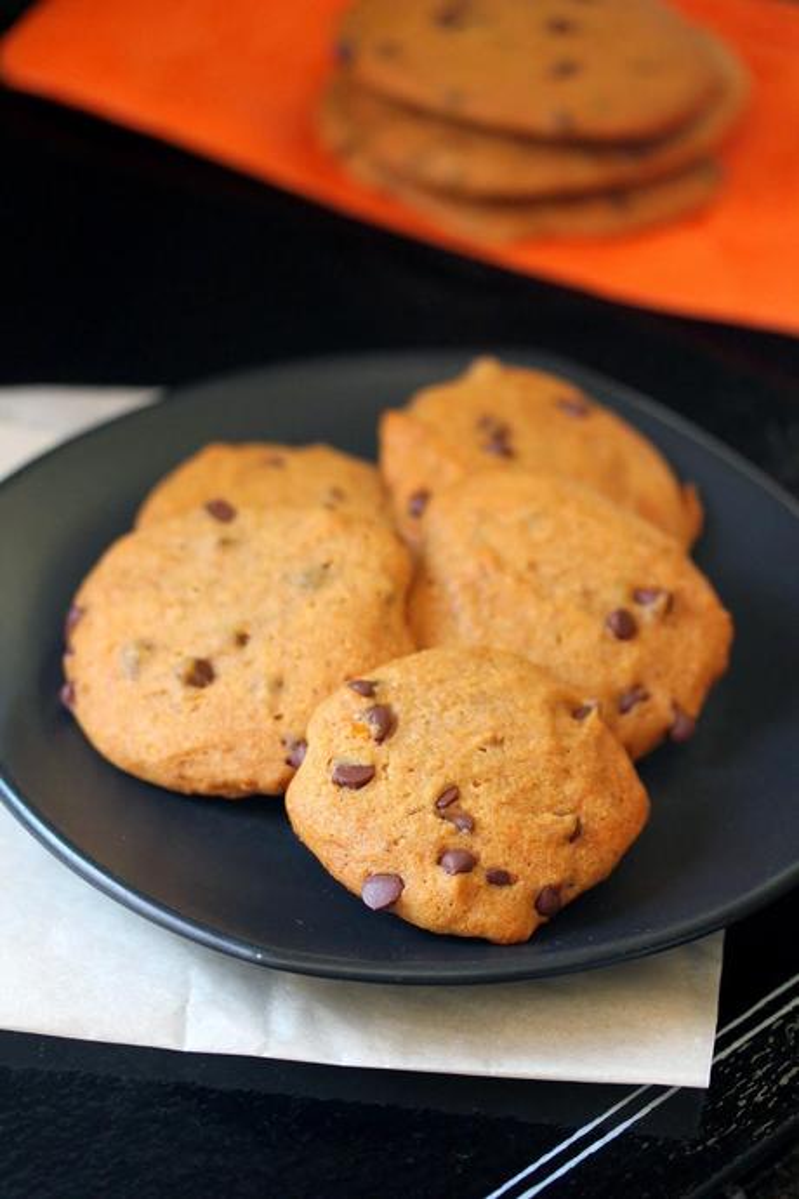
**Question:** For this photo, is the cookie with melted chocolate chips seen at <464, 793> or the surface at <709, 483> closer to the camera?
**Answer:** The cookie with melted chocolate chips seen at <464, 793> is nearer.

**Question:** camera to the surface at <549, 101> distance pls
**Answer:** It's roughly 72.5cm from the lens.

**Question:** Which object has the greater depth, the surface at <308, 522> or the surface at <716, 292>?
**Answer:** The surface at <716, 292> is the farther one.

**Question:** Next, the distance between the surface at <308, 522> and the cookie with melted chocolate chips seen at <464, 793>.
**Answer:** Around 8.3cm.

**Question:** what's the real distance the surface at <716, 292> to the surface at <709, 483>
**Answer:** Around 14.7cm, point to point.

